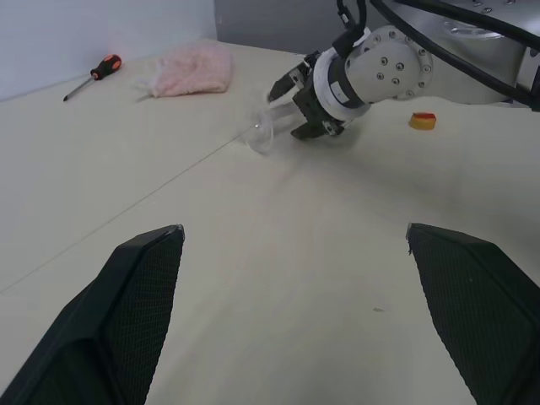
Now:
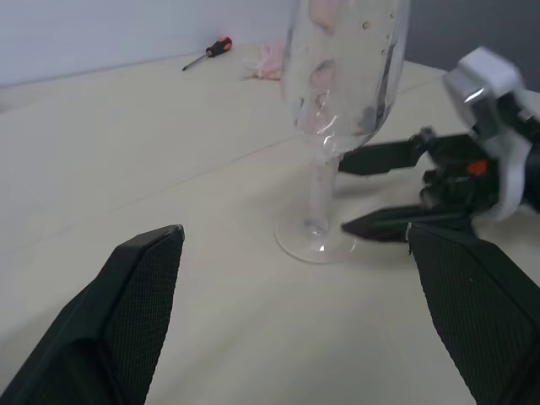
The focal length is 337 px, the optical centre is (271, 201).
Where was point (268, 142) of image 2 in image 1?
[172, 172]
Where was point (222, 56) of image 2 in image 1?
[110, 77]
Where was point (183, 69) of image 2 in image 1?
[64, 99]
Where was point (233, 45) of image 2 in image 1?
[122, 62]
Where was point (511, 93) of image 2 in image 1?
moved
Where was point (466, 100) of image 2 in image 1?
moved
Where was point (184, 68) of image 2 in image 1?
[65, 98]
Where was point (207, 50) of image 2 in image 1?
[92, 72]
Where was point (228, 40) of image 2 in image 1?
[115, 57]
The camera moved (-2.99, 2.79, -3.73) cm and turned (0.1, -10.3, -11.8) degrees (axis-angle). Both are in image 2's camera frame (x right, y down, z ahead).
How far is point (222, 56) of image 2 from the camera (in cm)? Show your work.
Same point in image 1: (110, 77)
Lens distortion: small
With the camera's turn undone = (110, 77) rotated by (-0.1, 10.3, 11.8) degrees = (205, 62)
Disparity in x = 205 - 222 = -17 px
Pixels from centre = 205 - 271 = -66 px
Depth = (focal length · move right - pixels from centre · move ahead) / disparity = (337 · (-2.99) - (-66) · (-3.73)) / (-17) = (-1007.63 - 246.18) / (-17) = -1253.81 / (-17) = 73.8 cm
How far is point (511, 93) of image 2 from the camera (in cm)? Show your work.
Same point in image 1: it moved, so can't triangulate
Depth by eye ≈ 18.0 cm
